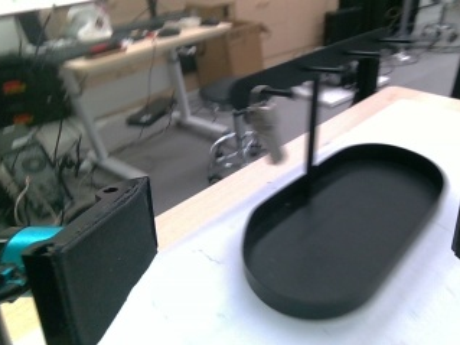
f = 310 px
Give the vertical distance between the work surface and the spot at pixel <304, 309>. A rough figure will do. 17 mm
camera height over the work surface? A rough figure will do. 270 mm
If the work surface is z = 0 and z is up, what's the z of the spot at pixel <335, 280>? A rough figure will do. 0 mm
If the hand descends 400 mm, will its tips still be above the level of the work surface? Nope
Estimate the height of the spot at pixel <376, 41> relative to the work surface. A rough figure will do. 181 mm
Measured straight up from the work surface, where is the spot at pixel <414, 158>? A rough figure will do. 22 mm
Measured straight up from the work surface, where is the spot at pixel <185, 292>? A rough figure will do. 0 mm
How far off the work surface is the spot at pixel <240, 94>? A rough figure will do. 182 mm
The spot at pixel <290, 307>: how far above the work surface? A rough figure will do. 16 mm
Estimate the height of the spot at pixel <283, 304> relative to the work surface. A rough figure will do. 16 mm
